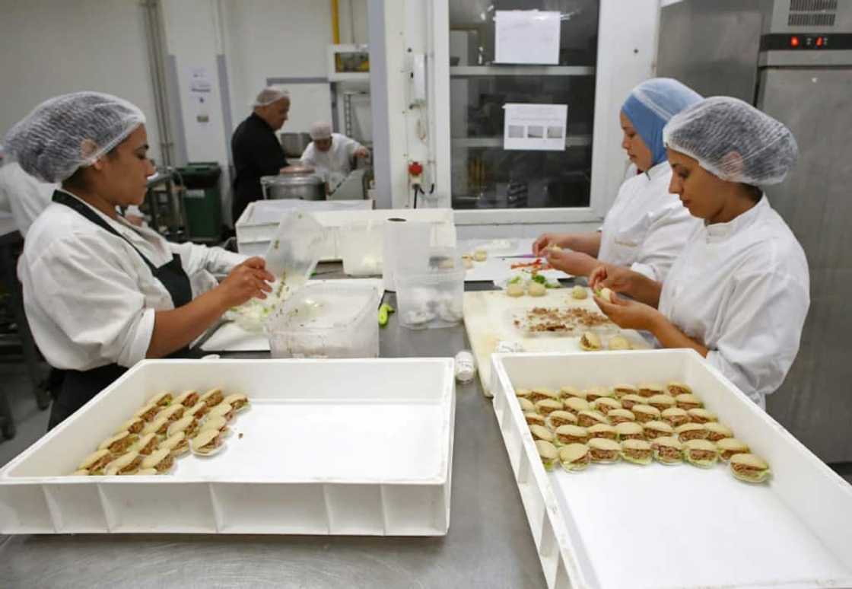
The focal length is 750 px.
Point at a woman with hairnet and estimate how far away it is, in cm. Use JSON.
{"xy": [726, 253], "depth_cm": 199.0}
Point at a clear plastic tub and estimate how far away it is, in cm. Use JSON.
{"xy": [326, 323], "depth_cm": 212.4}
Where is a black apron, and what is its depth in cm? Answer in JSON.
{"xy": [111, 371], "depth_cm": 209.0}
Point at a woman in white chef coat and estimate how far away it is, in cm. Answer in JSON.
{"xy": [108, 256], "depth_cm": 201.3}
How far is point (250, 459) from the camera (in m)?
1.650
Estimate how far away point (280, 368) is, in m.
1.847
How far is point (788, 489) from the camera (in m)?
1.494
